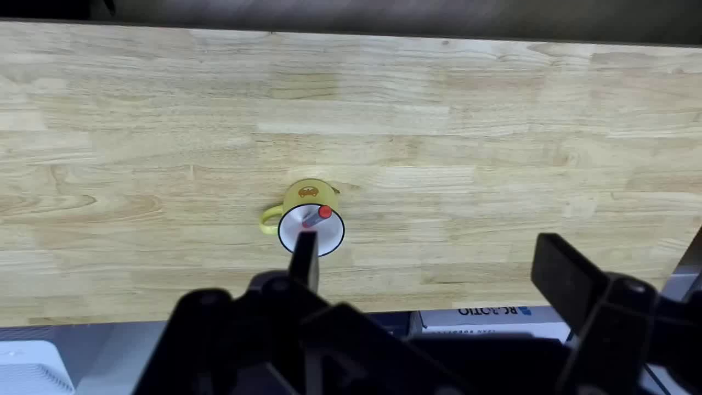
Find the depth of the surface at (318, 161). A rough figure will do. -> 0.62 metres
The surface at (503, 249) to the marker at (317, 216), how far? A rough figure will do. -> 0.39 metres
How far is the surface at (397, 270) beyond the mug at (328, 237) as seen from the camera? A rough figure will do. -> 0.15 metres
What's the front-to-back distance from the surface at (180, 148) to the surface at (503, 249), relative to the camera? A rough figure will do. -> 0.15 metres
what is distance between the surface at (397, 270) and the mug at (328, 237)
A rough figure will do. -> 0.21 metres
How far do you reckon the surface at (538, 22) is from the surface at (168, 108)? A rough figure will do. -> 0.88 metres
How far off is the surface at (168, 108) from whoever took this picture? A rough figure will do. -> 0.56 metres
